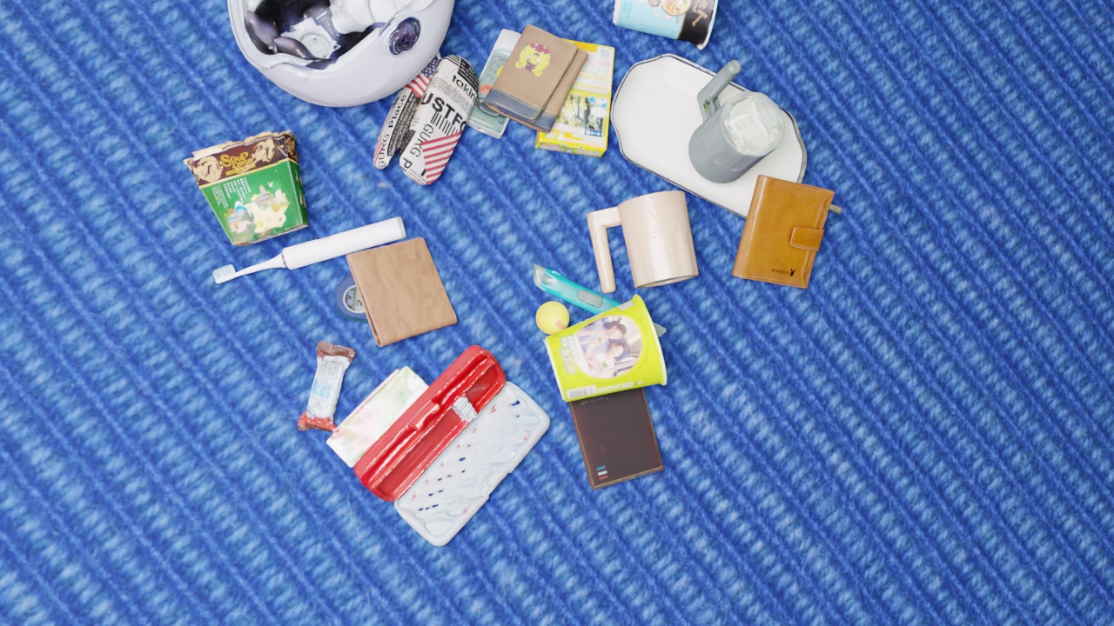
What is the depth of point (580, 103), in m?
0.990
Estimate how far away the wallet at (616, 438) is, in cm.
96.9
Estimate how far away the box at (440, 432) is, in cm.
91.5
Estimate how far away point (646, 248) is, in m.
0.937
